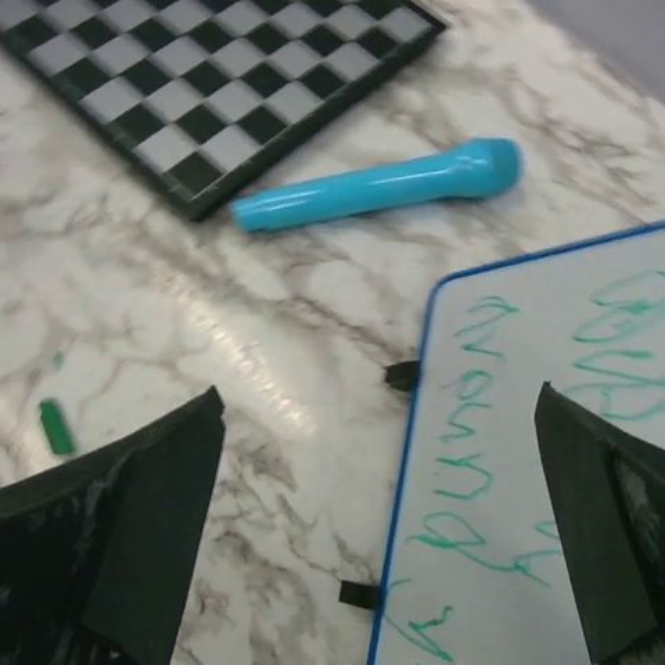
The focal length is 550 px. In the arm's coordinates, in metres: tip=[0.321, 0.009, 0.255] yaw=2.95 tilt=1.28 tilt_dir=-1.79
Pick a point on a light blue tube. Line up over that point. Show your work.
Light blue tube: at (482, 166)
Spot straight below the gripper: (354, 503)
Error right in the image ≈ 0.094 m
Error up in the image ≈ 0.254 m
Image right, in the arm's axes = (cos(yaw), sin(yaw)) = (cos(2.95), sin(2.95)) = (-0.982, 0.190)
Image up, in the arm's axes = (-sin(yaw), cos(yaw)) = (-0.190, -0.982)
Move = error right * image right + error up * image up = 0.094 * (-0.982, 0.190) + 0.254 * (-0.190, -0.982) = (-0.141, -0.232) m
New position = tip + move = (0.321, 0.009) + (-0.141, -0.232) = (0.180, -0.223) m
Distance to move = sqrt((-0.141)^2 + (-0.232)^2) = 0.271 m
Lined up before the move (within 0.02 m)? 0.271 >= 0.02, so no
